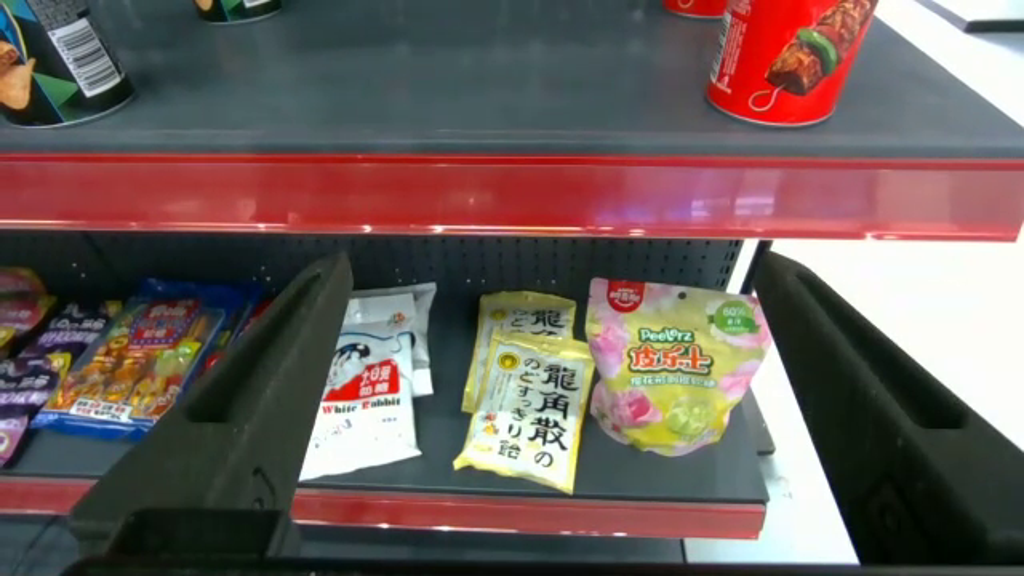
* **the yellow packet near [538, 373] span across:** 12.1 centimetres
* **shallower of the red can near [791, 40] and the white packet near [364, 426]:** The red can
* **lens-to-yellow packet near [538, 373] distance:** 64.9 centimetres
